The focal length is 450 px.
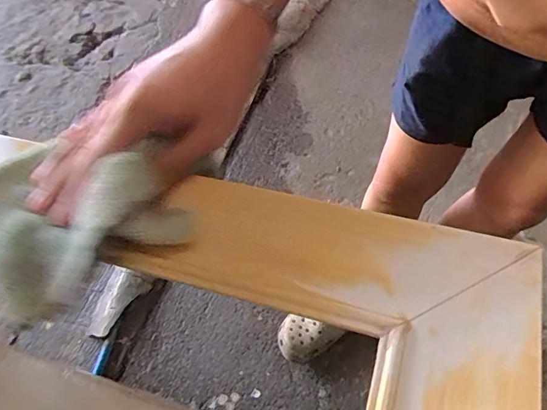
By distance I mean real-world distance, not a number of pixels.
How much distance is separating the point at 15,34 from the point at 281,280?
2044 millimetres

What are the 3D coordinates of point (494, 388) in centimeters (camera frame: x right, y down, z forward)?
(10.8, 9.0, 21.7)

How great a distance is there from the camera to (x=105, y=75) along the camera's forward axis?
1600 mm

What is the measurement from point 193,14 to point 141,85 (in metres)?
1.63

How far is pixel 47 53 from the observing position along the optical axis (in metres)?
1.77

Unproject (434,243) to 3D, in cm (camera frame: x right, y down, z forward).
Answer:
(9.6, 2.3, 26.4)

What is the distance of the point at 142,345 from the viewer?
1046 millimetres

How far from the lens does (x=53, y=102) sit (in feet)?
5.03

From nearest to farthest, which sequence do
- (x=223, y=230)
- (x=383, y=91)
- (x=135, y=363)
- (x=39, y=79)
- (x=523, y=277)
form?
(x=523, y=277)
(x=223, y=230)
(x=135, y=363)
(x=383, y=91)
(x=39, y=79)

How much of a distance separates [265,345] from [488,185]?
24.35 inches

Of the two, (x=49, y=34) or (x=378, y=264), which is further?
(x=49, y=34)

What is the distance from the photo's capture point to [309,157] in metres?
1.34

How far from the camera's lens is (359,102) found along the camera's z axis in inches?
55.84

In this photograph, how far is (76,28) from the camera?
1.83 m

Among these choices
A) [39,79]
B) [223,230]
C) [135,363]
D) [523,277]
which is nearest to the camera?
[523,277]

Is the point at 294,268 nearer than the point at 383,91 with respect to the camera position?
Yes

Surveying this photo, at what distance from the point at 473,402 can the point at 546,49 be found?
1.173ft

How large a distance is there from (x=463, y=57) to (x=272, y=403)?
78.1cm

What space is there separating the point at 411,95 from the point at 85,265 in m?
0.44

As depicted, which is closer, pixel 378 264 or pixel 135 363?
pixel 378 264

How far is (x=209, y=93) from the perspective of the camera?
287 millimetres

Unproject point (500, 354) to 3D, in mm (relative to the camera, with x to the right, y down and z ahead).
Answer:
(115, 76, 225)

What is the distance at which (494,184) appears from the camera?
0.62 meters
